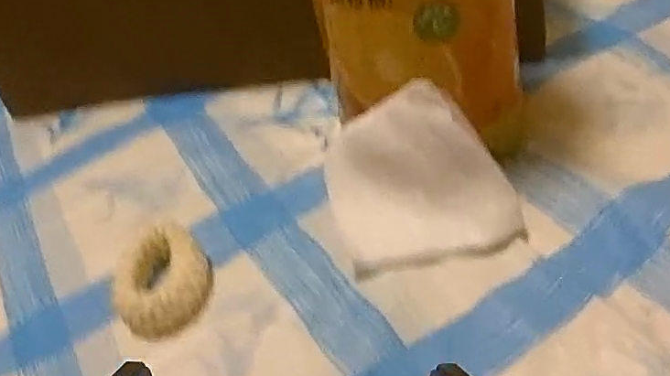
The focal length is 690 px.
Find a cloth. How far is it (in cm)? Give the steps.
Position in the image: (416, 188)
Edges: (364, 113), (451, 254)
Size in the image = √((451 − 364)² + (254 − 113)²) = 166 px
Real size ≈ 6.7 cm
Distance = focal length × real size ÷ size in the image = 690 × 6.7 ÷ 166 = 27.8 cm
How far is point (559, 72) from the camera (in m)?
0.33
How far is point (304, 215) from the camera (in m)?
0.30
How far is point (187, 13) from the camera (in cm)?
35.3
